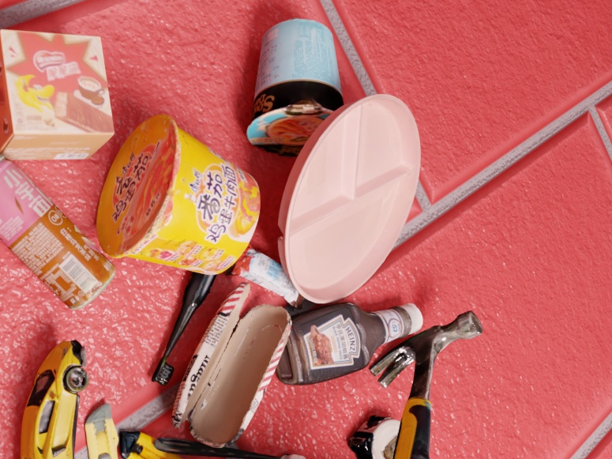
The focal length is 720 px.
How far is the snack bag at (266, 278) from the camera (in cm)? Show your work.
Edges: (233, 265), (300, 299)
Actual size: about 8.1 cm
Apparent size = sqrt((300 - 233)^2 + (299 - 265)^2) = 75 px
Depth = focal length * actual size / apparent size = 720 * 8.1 / 75 = 77.8 cm
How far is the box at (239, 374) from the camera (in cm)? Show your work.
Edges: (265, 304), (197, 441)
Actual size: about 15.1 cm
Apparent size = sqrt((265 - 197)^2 + (441 - 304)^2) = 153 px
Depth = focal length * actual size / apparent size = 720 * 15.1 / 153 = 71.1 cm
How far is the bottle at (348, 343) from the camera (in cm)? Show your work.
Edges: (281, 354), (423, 318)
Actual size: about 16.3 cm
Apparent size = sqrt((423 - 281)^2 + (354 - 318)^2) = 146 px
Depth = focal length * actual size / apparent size = 720 * 16.3 / 146 = 80.4 cm
